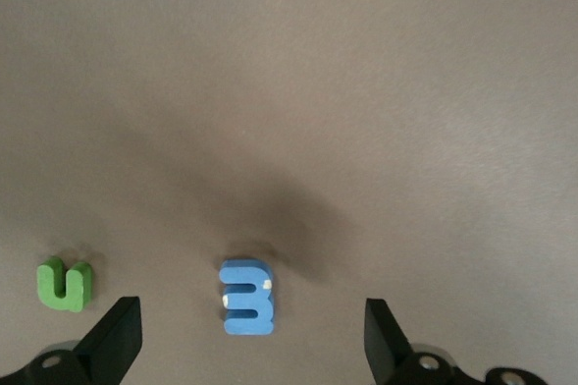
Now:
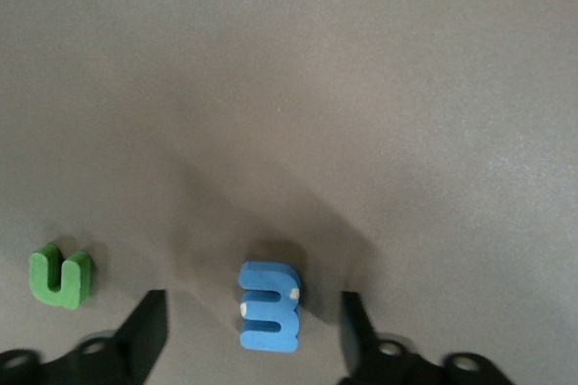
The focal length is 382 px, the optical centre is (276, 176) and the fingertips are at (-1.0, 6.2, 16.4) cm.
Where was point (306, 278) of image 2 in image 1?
[276, 270]
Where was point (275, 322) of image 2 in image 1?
[252, 309]
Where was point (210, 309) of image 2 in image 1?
[197, 303]
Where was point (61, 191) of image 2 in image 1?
[61, 210]
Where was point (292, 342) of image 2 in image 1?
[268, 325]
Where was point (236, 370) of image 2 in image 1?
[222, 354]
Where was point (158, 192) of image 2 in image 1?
[146, 206]
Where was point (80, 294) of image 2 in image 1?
[84, 298]
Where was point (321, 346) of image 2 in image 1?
[293, 327]
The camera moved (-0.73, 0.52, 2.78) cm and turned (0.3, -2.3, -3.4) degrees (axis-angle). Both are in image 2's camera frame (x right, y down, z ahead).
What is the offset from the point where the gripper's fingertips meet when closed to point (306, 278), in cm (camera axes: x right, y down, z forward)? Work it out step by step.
In image 1: (276, 270)
Lens distortion: small
Without the rotation = (276, 270) rotated by (-0.3, 2.3, 3.4) degrees = (286, 272)
Disparity in x = 286 - 306 = -20 px
Pixels from centre = 286 - 276 = 10 px
Depth = (focal length * move right - pixels from centre * move ahead) / disparity = (382 * (-0.73) - 10 * 2.78) / (-20) = (-278.86 - 27.8) / (-20) = -306.66 / (-20) = 15.3 cm
Right of the camera = (x - centre x) * depth / focal length = (306 - 276) * 15.3 / 382 = 1.2 cm
Down from the camera = (y - centre y) * depth / focal length = (278 - 176) * 15.3 / 382 = 4.1 cm
Offset = (right, down, depth) - fingertips = (1.2, 4.1, 15.3) - (-1.0, 6.2, 16.4) = (2.2, -2.1, -1.1) cm
Would closing now pinch that exact spot? no
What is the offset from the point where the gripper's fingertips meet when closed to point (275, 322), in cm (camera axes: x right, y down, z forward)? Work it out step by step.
In image 1: (252, 309)
Lens distortion: small
Without the rotation = (252, 309) rotated by (-0.3, 2.3, 3.4) degrees = (259, 310)
Disparity in x = 259 - 275 = -16 px
Pixels from centre = 259 - 276 = -17 px
Depth = (focal length * move right - pixels from centre * move ahead) / disparity = (382 * (-0.73) - (-17) * 2.78) / (-16) = (-278.86 - (-47.26)) / (-16) = -231.6 / (-16) = 14.5 cm
Right of the camera = (x - centre x) * depth / focal length = (275 - 276) * 14.5 / 382 = 0.0 cm
Down from the camera = (y - centre y) * depth / focal length = (322 - 176) * 14.5 / 382 = 5.5 cm
Offset = (right, down, depth) - fingertips = (0.0, 5.5, 14.5) - (-1.0, 6.2, 16.4) = (1.0, -0.7, -1.9) cm
Would closing now pinch that exact spot? yes
